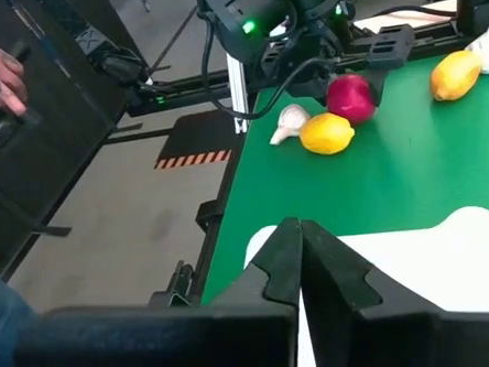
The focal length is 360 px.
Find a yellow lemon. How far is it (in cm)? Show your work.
Location: (457, 71)
Edge pixels: (434, 97), (477, 54)
Apparent span = sqrt((477 - 434)**2 + (97 - 54)**2) = 61 px
Real span ~ 7.5 cm
Depth = focal length * real span / apparent span = 360 * 7.5 / 61 = 44.3 cm
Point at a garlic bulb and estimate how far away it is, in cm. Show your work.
Location: (293, 119)
Edge pixels: (275, 145), (301, 106)
Apparent span = sqrt((301 - 275)**2 + (145 - 106)**2) = 47 px
Real span ~ 6.5 cm
Depth = focal length * real span / apparent span = 360 * 6.5 / 47 = 49.8 cm
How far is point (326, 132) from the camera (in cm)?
44.5
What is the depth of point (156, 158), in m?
2.168
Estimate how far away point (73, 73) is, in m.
2.316
